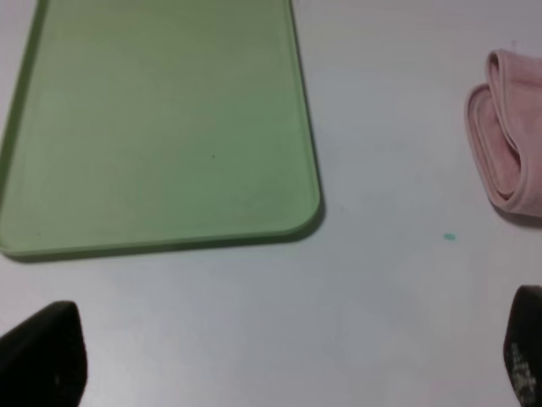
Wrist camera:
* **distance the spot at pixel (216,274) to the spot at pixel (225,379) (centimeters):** 7.7
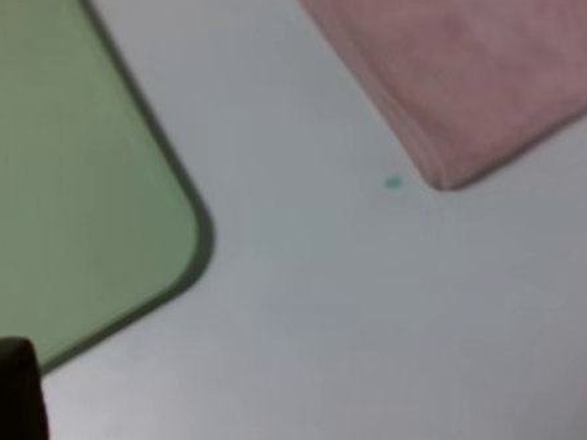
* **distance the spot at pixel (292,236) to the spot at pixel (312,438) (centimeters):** 10.1
